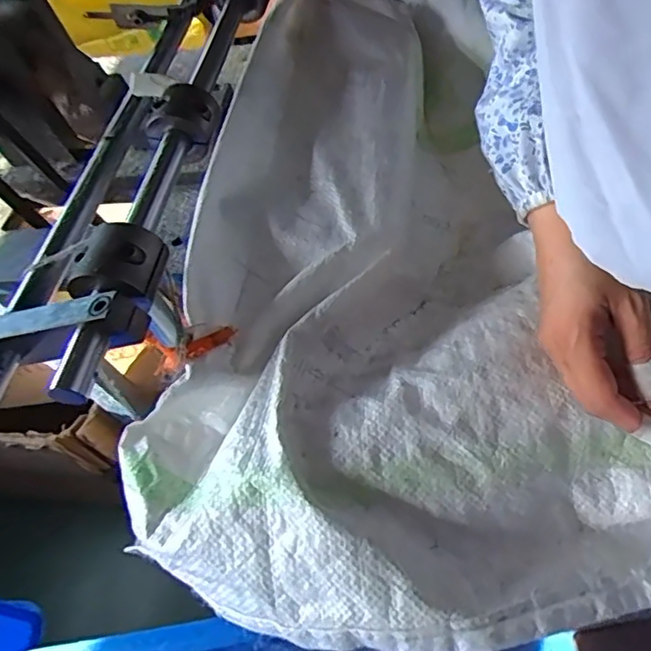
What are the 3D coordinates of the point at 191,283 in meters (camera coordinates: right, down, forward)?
(-0.082, -0.028, 0.371)

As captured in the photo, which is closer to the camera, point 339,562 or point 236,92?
point 339,562

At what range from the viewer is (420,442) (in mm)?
313

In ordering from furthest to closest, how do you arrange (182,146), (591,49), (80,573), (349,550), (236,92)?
1. (80,573)
2. (236,92)
3. (182,146)
4. (349,550)
5. (591,49)

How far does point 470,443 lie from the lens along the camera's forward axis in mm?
312

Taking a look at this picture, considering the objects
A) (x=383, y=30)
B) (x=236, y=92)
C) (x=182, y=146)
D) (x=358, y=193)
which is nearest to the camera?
(x=182, y=146)

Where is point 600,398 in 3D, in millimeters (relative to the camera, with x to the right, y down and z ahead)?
(142, 38, 274)

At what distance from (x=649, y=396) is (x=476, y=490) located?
0.349 feet

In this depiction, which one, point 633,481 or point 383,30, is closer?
point 633,481

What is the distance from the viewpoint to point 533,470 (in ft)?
1.02

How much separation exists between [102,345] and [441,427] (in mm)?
177

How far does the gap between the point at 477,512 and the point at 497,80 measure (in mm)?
285

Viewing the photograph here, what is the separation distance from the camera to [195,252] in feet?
1.26

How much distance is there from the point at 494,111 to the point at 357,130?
0.552ft

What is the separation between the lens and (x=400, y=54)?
1.737 feet

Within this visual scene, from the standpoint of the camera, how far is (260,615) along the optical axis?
1.054 feet

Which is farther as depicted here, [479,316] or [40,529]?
[40,529]

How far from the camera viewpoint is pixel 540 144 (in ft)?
0.97

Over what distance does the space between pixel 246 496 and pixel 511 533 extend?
14.8cm

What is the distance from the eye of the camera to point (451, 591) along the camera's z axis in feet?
0.97

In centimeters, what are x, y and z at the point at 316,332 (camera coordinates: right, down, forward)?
(-0.4, 0.3, 36.8)

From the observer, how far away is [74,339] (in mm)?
275
